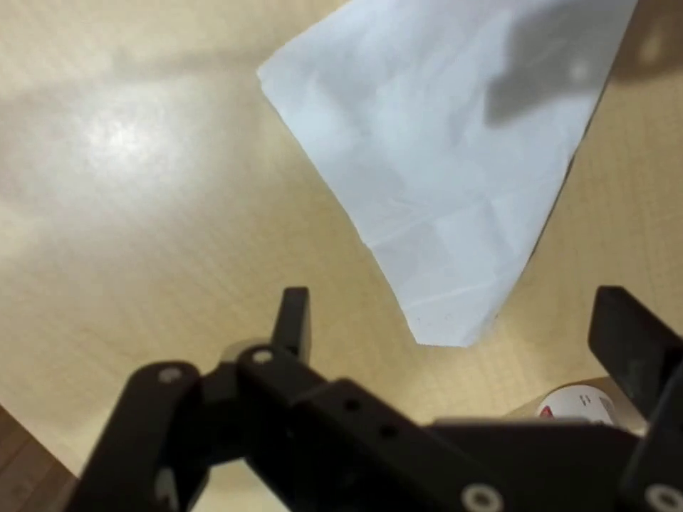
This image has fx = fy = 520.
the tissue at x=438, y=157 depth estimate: 27.1 centimetres.
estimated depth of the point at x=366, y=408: 9.2 centimetres.
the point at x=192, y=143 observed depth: 27.9 centimetres.
